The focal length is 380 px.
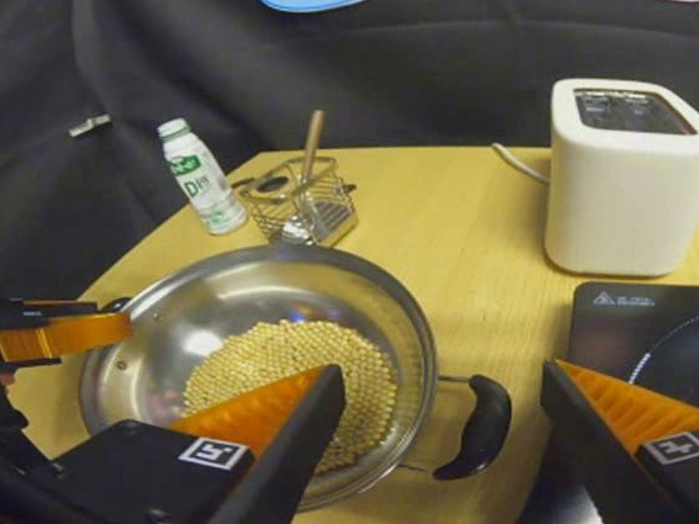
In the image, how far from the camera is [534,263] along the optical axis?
32.3 centimetres

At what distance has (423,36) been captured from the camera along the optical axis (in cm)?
55.1

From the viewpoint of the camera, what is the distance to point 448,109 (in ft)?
2.123

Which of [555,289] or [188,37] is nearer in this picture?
[555,289]

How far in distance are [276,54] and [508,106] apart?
1.656 ft

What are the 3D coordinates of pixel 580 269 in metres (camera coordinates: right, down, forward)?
(0.193, 0.009, 0.273)

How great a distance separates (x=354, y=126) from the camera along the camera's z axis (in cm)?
78.7

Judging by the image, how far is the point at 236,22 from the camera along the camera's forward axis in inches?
23.55

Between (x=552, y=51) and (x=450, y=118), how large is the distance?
26.0cm

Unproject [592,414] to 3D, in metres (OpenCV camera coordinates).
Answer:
(0.069, 0.054, 0.085)

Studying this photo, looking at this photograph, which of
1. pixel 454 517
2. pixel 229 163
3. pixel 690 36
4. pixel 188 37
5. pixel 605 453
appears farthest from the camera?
pixel 229 163

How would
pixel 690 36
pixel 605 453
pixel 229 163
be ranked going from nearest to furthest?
pixel 605 453 → pixel 690 36 → pixel 229 163

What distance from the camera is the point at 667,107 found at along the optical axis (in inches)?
8.25

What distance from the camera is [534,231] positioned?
35.4 centimetres

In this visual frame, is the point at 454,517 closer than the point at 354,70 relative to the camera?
Yes

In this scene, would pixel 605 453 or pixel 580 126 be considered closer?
pixel 605 453

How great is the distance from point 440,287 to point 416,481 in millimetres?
204

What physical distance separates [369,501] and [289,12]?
0.874 meters

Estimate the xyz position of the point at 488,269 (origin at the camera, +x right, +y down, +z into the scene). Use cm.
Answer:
(13.1, 0.9, 33.8)

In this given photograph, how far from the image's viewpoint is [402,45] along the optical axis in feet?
1.914

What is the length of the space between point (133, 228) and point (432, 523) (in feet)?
3.539

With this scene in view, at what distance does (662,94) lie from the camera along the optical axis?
0.222 metres

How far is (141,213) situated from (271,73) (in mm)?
564
